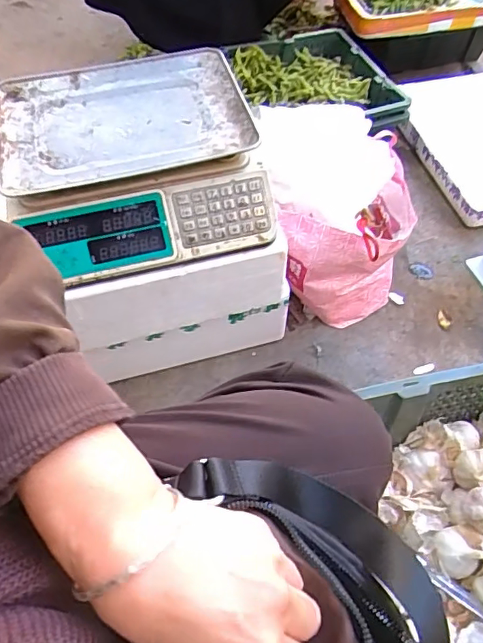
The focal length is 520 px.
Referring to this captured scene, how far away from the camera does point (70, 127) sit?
0.701 metres

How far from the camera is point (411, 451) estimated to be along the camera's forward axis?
63.4 centimetres

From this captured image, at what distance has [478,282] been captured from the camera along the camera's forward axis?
102.4 centimetres

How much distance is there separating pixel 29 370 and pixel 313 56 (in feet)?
4.153

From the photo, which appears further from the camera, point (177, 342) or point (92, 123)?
point (177, 342)

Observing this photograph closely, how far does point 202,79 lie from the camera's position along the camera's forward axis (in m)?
0.760

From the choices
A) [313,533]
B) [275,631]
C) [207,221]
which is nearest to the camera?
[275,631]

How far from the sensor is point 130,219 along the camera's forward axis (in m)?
0.652

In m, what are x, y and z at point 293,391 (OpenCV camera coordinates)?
(0.040, 0.053, 0.392)

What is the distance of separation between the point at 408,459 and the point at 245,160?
43.1 centimetres

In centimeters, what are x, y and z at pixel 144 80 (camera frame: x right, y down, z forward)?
(-14.0, -34.9, 74.8)

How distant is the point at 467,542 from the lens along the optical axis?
57.2cm

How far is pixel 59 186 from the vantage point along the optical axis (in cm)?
62.0

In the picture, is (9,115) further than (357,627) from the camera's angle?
Yes

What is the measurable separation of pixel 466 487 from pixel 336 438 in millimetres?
326

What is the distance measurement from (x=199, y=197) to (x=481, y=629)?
0.581 meters

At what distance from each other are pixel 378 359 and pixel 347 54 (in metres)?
0.800

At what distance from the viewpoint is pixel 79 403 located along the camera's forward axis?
23.6 centimetres

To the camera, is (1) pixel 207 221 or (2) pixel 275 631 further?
(1) pixel 207 221

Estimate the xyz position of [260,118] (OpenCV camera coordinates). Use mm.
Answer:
(31, -335, 853)

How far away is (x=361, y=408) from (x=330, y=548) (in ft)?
0.392

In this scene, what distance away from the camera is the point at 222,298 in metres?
0.759

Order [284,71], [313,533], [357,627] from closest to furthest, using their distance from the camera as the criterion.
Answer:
[357,627]
[313,533]
[284,71]
